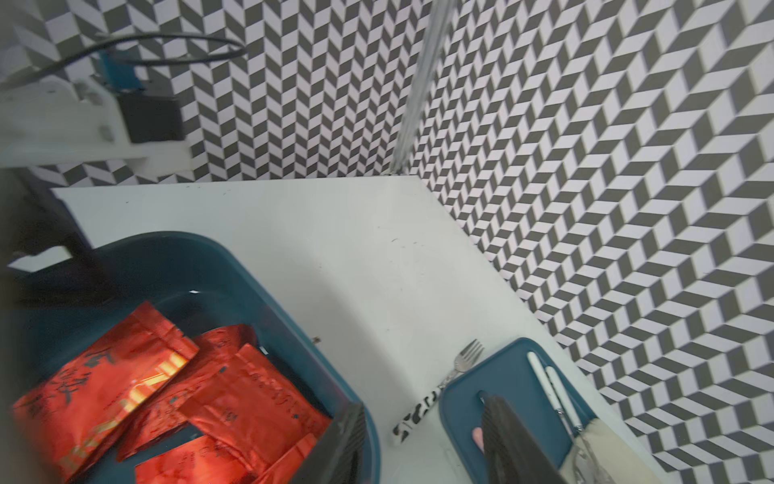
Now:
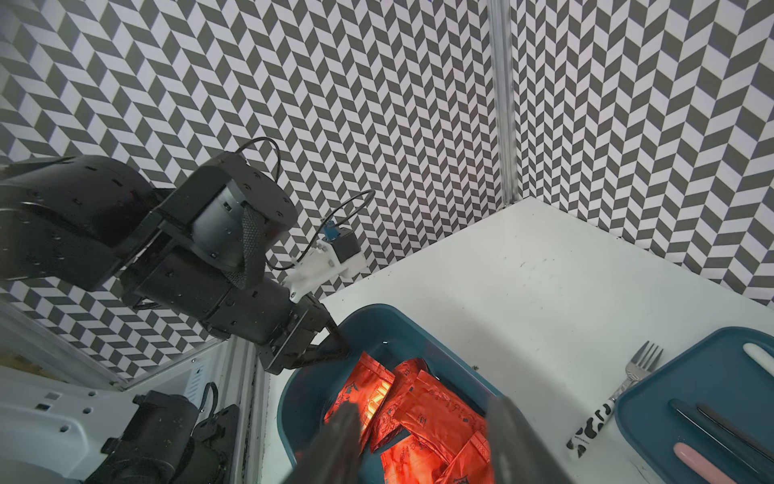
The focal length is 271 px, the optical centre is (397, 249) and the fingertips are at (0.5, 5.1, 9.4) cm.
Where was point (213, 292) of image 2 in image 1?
out of view
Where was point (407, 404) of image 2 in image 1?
[211, 392]
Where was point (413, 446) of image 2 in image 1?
[204, 452]
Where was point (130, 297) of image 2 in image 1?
out of view
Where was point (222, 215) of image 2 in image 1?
out of view
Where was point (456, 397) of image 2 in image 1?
[289, 385]
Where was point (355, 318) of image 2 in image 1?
[140, 244]
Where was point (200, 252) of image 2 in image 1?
out of view
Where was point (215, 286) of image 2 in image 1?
out of view
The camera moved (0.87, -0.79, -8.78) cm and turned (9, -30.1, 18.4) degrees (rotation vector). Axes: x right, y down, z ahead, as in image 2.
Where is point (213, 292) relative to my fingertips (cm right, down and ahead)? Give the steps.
Same point in image 1: out of view, so can't triangulate
Depth ≈ 22.5 cm
Right of the camera ≈ -15.5 cm
Down from the camera ≈ 3.3 cm
From the fingertips = (right, down, depth) − fingertips = (-15.5, 3.3, 22.5) − (0.5, 5.1, 9.4) = (-16.0, -1.8, 13.1) cm
Between the fingers? no
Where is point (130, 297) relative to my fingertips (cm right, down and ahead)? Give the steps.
Same point in image 1: out of view, so can't triangulate
Depth ≈ 19.8 cm
Right of the camera ≈ -19.7 cm
Down from the camera ≈ 3.3 cm
From the fingertips = (right, down, depth) − fingertips = (-19.7, 3.3, 19.8) − (0.5, 5.1, 9.4) = (-20.2, -1.8, 10.4) cm
Between the fingers? no
